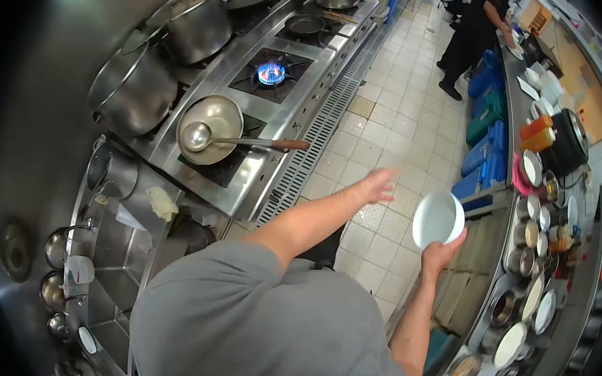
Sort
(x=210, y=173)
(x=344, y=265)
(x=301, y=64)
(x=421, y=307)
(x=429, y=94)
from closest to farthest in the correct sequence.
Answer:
(x=421, y=307), (x=210, y=173), (x=301, y=64), (x=344, y=265), (x=429, y=94)

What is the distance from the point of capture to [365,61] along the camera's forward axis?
2.051 metres

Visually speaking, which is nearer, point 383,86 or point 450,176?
point 450,176

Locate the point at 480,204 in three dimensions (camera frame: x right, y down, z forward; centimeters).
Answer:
(108.4, 9.4, 96.6)

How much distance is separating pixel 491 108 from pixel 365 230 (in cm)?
144.2

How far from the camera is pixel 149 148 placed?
2.632ft

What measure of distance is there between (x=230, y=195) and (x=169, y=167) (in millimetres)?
351

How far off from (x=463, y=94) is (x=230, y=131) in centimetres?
256.7

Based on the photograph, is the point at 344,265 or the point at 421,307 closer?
the point at 421,307

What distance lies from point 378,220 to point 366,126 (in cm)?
81.9

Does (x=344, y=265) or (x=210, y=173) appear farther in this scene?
(x=344, y=265)

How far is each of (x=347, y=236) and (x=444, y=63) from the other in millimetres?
2337

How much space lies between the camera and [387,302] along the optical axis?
141.0 centimetres

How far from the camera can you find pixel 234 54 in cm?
95.0

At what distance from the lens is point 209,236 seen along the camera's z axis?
4.996 feet

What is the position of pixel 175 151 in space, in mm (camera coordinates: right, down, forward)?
(-581, -169, 866)

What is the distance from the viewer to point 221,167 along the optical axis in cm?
82.0

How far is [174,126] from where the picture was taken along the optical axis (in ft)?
2.896

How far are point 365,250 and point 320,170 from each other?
2.360ft

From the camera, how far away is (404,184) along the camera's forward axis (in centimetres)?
161.4

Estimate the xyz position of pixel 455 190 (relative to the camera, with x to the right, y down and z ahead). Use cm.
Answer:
(127.5, 1.8, 145.8)

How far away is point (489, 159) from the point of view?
3.092ft

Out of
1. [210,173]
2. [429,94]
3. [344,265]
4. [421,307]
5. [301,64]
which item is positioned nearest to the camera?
[421,307]
